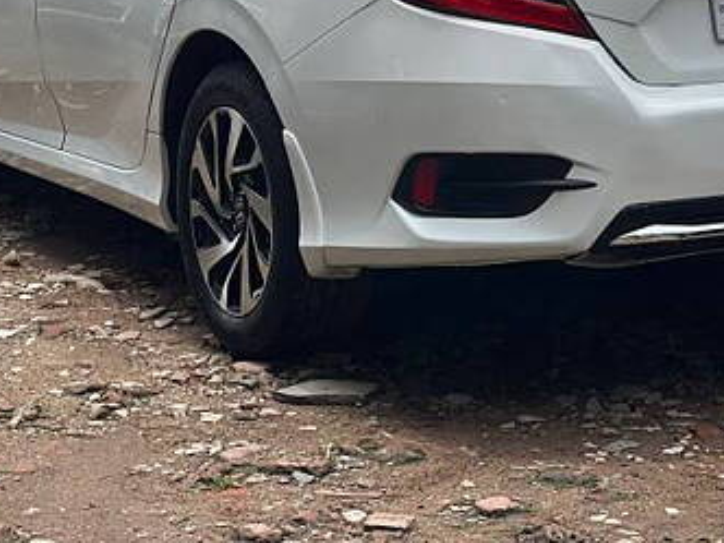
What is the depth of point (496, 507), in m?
4.953
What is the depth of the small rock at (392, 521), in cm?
487.5
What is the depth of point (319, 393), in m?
5.703
